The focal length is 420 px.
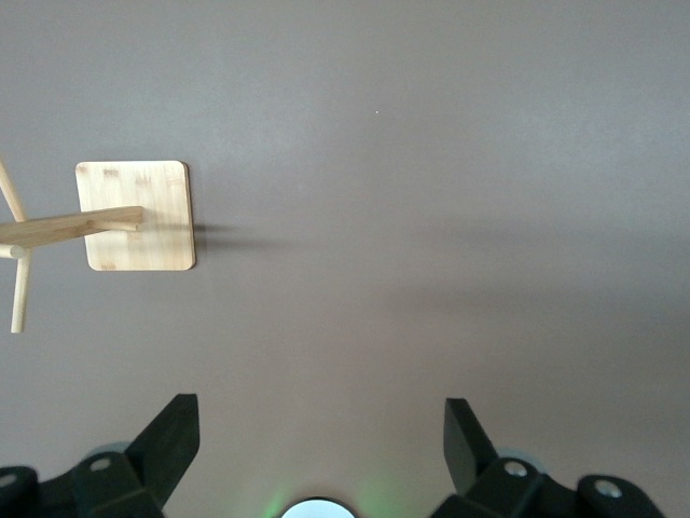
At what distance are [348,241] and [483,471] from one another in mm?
519

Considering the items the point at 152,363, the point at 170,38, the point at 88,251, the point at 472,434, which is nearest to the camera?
the point at 472,434

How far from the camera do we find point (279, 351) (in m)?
0.661

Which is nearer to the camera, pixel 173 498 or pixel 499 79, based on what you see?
pixel 499 79

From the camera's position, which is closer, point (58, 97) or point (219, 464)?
point (58, 97)

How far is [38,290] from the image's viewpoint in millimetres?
649

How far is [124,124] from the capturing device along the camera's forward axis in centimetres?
59.5

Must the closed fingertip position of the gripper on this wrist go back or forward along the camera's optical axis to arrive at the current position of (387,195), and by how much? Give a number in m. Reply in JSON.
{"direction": "forward", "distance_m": 0.444}

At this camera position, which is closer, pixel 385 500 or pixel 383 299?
pixel 383 299

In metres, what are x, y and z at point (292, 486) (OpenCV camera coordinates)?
(-0.095, 0.381, 0.712)

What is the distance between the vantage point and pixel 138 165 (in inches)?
23.55

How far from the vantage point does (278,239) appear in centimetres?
62.4

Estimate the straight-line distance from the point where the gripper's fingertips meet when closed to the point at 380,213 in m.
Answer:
0.473

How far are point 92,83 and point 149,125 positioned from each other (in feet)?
0.314

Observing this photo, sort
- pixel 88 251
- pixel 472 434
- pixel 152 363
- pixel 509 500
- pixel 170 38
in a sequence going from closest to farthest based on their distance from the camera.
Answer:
pixel 509 500 → pixel 472 434 → pixel 170 38 → pixel 88 251 → pixel 152 363

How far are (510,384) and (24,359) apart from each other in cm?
78.8

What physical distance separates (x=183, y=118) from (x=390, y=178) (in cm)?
30.7

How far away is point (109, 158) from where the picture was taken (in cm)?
60.5

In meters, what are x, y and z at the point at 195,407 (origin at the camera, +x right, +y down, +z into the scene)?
(-0.060, 0.056, 0.163)

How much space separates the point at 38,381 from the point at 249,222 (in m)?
0.448

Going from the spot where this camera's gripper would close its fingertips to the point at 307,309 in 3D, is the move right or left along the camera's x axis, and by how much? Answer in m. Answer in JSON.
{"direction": "left", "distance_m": 0.052}

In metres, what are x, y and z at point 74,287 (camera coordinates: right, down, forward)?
(-0.427, 0.037, 0.647)

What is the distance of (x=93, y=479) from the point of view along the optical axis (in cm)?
10.2

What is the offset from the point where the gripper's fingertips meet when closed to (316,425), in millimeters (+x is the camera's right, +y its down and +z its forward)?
(-42, 205, 523)

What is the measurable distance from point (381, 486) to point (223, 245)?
1.575ft

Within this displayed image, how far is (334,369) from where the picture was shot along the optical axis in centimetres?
66.6

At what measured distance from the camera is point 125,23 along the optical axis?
0.567 metres
